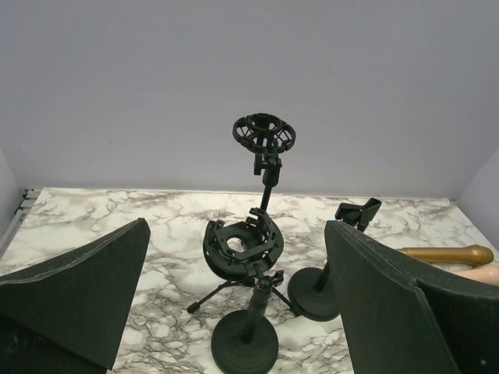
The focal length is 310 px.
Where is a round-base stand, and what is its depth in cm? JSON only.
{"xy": [236, 358], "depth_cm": 46.5}
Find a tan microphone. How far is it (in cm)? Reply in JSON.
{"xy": [475, 255], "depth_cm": 68.7}
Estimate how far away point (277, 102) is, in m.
0.649
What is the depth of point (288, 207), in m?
0.771
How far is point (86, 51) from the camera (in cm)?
53.5
